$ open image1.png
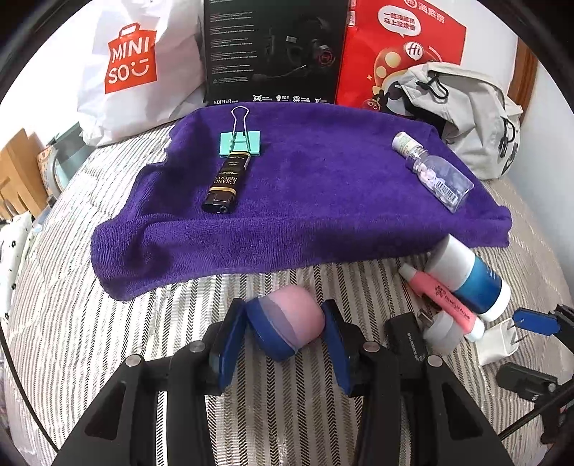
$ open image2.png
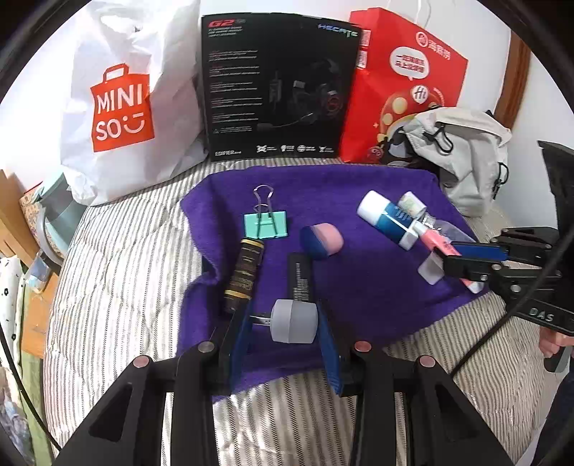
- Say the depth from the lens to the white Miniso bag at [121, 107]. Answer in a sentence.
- The range from the camera to the white Miniso bag at [121, 107] is 15 centimetres.
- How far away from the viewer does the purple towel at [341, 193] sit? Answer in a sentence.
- Along the camera's viewing axis, the purple towel at [341, 193] is 28 centimetres out.
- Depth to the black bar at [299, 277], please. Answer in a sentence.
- In this image, the depth of the black bar at [299, 277] is roughly 19 centimetres.
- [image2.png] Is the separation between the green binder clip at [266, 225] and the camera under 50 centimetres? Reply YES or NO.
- YES
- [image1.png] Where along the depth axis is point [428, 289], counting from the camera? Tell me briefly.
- Point [428, 289] appears at a camera distance of 12 centimetres.
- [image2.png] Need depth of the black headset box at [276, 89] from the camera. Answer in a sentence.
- The range from the camera to the black headset box at [276, 89] is 24 centimetres.
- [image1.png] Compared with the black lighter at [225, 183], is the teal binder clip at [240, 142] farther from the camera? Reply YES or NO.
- YES
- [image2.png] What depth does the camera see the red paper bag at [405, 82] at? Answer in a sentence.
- Along the camera's viewing axis, the red paper bag at [405, 82] is 22 centimetres out.
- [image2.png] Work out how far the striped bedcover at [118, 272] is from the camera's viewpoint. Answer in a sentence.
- As far as I can tell, the striped bedcover at [118, 272] is 20 centimetres from the camera.
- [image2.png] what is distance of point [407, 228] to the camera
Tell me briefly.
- Along the camera's viewing axis, point [407, 228] is 21 centimetres out.
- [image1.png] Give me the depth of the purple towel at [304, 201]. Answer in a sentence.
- The depth at the purple towel at [304, 201] is 17 centimetres.
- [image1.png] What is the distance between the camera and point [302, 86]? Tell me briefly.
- In camera coordinates, point [302, 86] has a depth of 28 centimetres.
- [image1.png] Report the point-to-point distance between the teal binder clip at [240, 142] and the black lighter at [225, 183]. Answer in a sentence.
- Going straight from the teal binder clip at [240, 142] to the black lighter at [225, 183] covers 7 centimetres.
